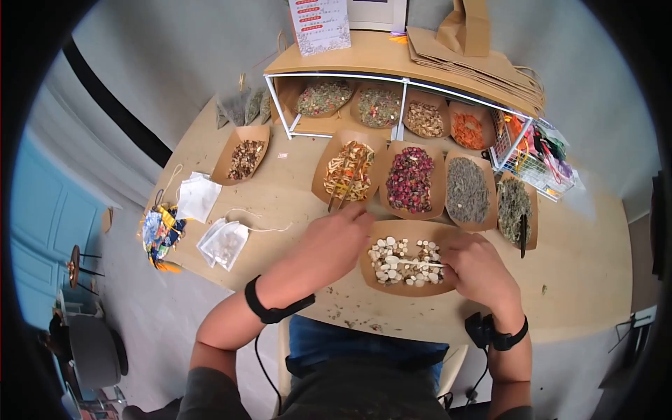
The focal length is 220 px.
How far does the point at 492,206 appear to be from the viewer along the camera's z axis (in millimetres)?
354

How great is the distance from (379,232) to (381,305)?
125mm

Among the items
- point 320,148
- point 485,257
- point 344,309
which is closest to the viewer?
point 485,257

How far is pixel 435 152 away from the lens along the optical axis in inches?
16.70

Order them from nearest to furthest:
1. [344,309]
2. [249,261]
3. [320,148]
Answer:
[344,309]
[249,261]
[320,148]

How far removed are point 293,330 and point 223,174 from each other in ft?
1.382

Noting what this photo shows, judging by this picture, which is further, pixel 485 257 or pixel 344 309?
pixel 344 309

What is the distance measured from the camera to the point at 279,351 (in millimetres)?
521

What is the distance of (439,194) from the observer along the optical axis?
1.205ft

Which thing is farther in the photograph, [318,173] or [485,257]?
[318,173]

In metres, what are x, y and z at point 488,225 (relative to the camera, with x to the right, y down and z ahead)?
(0.285, -0.001, 0.340)

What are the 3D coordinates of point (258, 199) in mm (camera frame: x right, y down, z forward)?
(-168, -54, 429)

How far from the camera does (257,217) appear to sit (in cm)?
41.3

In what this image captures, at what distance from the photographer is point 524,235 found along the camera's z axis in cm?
31.2

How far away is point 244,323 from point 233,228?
0.662 ft

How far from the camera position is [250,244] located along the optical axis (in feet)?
1.291

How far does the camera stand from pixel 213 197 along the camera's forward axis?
43.9cm

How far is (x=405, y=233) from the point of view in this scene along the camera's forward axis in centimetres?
37.0

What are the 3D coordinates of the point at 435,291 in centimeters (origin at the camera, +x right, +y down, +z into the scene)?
(16.3, 11.3, 32.8)

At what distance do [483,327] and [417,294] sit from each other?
0.423 feet

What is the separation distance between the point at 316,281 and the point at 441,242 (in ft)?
0.778

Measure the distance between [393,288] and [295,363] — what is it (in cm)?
31.8
